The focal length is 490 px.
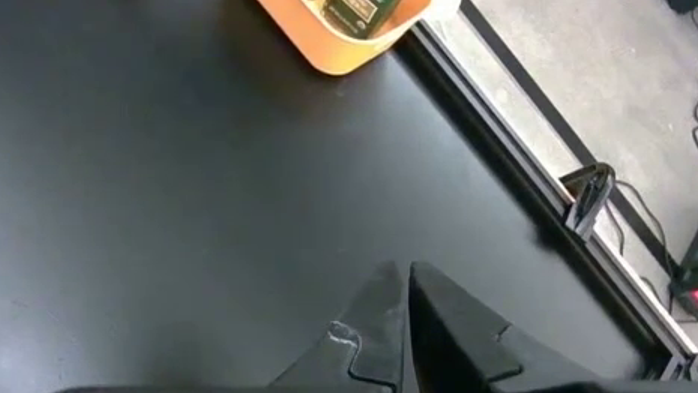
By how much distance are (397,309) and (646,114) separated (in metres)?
2.138

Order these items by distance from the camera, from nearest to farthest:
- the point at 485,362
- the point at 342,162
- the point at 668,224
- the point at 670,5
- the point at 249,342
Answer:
the point at 485,362 < the point at 249,342 < the point at 342,162 < the point at 668,224 < the point at 670,5

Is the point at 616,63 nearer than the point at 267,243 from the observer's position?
No

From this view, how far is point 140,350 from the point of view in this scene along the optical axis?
0.893 feet

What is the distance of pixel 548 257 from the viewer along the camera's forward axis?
389 millimetres

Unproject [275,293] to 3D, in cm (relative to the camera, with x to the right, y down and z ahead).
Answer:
(-4.6, 6.1, 30.7)

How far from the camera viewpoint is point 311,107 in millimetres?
361

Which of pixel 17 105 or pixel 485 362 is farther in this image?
pixel 17 105

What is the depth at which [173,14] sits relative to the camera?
0.348 m

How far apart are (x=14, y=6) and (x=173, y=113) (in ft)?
0.372

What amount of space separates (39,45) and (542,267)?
38.4 cm

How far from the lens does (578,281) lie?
39.2 cm

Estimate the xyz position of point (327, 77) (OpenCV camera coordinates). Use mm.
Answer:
(-15, -90, 374)

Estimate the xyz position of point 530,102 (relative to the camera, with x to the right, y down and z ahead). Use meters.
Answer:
(0.620, -0.320, 1.643)

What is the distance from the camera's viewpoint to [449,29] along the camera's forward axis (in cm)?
162.4

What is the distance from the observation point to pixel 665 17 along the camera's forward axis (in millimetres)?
2123

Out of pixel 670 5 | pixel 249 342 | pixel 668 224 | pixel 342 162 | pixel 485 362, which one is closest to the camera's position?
pixel 485 362

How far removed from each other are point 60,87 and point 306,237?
176mm

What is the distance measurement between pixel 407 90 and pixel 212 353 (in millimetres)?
244

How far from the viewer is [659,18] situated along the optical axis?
2.099m

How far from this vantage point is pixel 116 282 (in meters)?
0.280

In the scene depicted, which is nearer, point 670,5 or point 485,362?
point 485,362
